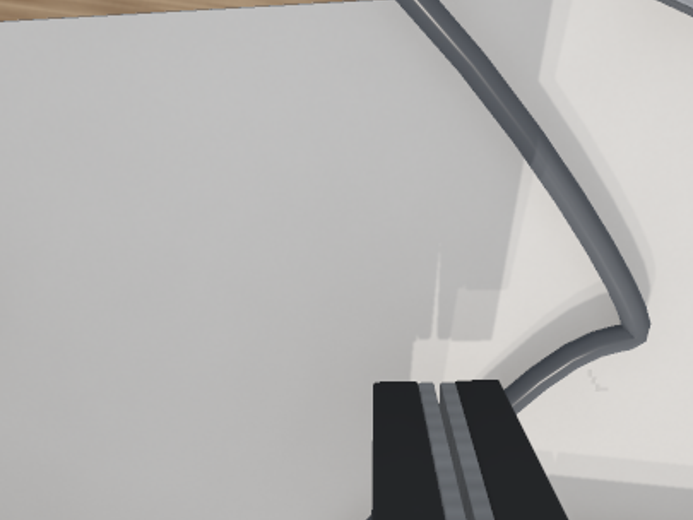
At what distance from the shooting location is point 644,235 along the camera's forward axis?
0.122m

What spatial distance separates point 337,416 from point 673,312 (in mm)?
57

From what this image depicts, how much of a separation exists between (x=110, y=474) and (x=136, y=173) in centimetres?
5.5

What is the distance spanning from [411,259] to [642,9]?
48mm

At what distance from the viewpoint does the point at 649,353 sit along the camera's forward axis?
0.130 m

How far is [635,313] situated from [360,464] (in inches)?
2.04

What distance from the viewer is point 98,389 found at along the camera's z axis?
130 mm

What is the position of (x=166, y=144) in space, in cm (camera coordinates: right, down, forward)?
(-2.6, -1.7, 11.4)

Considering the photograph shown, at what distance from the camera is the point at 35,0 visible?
0.352 feet

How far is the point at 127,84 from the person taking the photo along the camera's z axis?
0.111 meters

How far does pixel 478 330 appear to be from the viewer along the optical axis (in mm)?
127

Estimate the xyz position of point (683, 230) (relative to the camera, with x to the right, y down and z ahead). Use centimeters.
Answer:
(5.1, -0.5, 12.1)

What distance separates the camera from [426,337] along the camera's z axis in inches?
5.03

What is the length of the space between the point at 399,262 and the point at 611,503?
6.1cm

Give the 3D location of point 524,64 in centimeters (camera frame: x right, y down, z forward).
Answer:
(2.5, -2.7, 11.1)

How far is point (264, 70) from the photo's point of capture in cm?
11.0

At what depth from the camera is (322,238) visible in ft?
0.395
